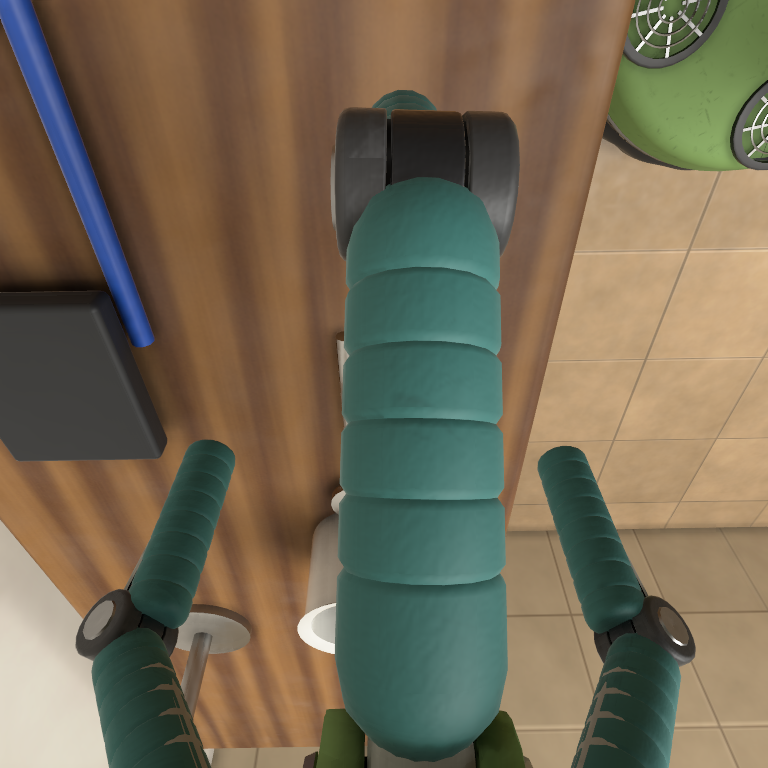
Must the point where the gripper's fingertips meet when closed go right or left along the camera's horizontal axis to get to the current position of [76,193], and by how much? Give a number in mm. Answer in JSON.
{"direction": "left", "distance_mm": 136}

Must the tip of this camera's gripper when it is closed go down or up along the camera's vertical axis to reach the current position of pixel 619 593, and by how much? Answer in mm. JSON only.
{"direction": "down", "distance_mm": 47}

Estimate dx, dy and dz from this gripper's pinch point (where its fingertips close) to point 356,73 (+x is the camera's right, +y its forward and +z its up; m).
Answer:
(-0.013, 0.076, 0.122)

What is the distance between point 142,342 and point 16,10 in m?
0.144

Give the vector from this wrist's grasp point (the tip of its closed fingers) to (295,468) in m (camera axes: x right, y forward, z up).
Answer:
(-0.064, 0.230, -0.061)

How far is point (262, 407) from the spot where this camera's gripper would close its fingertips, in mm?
208

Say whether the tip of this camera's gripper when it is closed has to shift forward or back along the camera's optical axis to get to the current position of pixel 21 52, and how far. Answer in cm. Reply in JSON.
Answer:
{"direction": "forward", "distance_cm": 6.0}

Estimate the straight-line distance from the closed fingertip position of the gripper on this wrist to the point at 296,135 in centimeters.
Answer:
14.4

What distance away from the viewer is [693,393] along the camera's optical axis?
139.5 cm

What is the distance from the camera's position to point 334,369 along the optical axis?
0.999ft

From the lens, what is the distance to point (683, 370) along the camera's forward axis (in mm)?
1343

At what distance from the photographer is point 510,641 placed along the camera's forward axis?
4.979 ft

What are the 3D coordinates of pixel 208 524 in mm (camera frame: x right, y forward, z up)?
(-43, 127, -35)

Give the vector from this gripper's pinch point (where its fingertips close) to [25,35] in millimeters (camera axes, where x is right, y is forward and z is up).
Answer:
(-132, 57, 125)

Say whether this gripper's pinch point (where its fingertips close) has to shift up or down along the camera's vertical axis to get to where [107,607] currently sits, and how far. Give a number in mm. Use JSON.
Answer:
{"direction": "down", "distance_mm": 49}

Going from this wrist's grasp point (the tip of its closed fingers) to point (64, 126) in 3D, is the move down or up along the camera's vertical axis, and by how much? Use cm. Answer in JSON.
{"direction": "up", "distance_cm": 10.2}

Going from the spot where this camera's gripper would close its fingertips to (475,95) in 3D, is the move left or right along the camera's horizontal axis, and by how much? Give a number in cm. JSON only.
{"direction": "right", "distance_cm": 3.6}

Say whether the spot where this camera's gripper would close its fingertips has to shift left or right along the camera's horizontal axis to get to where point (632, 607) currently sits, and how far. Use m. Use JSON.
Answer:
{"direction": "right", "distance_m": 0.051}
